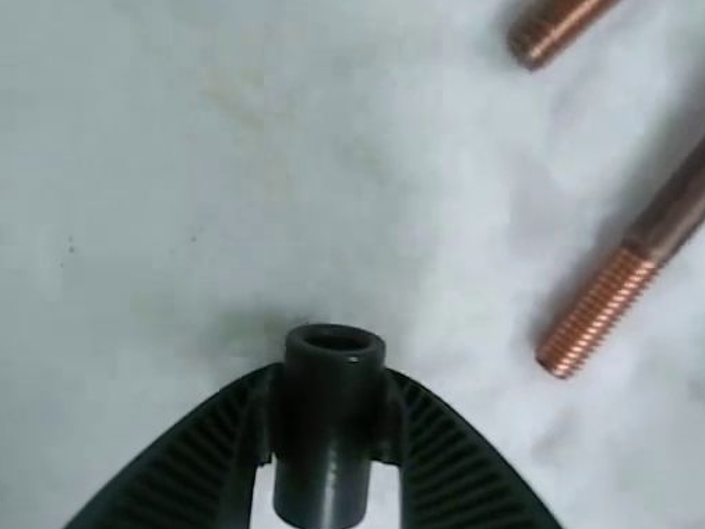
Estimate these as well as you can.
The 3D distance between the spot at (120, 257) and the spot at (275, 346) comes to 34mm.
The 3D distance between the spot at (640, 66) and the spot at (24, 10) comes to 106mm.
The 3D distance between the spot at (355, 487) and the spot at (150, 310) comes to 51mm.
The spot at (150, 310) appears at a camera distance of 120mm.
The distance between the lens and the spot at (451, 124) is 114mm.
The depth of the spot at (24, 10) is 107mm.
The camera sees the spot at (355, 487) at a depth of 116mm.
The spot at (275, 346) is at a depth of 123mm.
